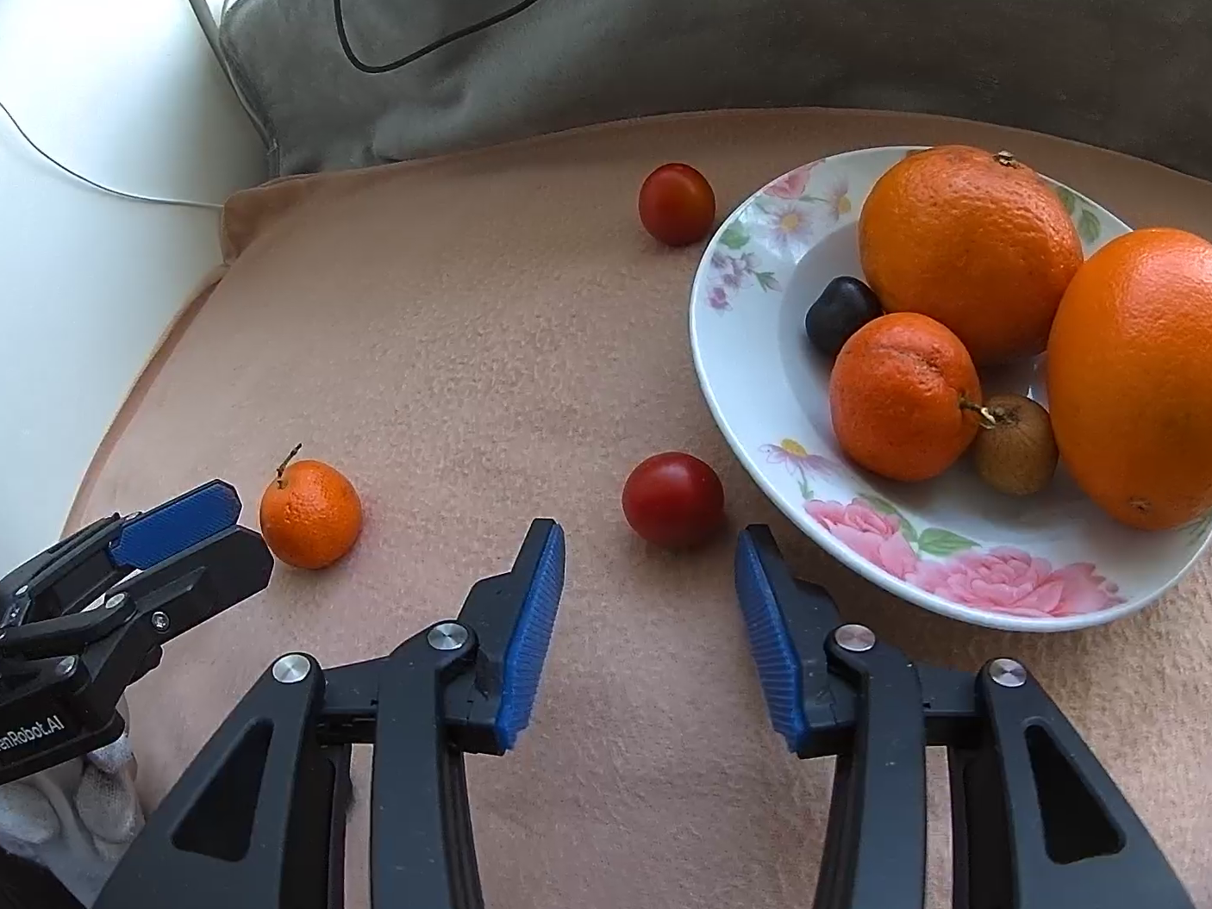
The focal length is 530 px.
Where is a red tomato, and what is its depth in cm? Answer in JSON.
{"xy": [671, 497], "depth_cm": 12.4}
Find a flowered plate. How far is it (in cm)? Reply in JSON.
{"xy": [968, 551], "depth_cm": 9.7}
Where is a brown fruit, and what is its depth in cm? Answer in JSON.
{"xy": [1016, 446], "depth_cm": 10.3}
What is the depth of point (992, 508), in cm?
11.0
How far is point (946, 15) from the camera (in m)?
0.163
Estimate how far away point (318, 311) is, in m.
0.251
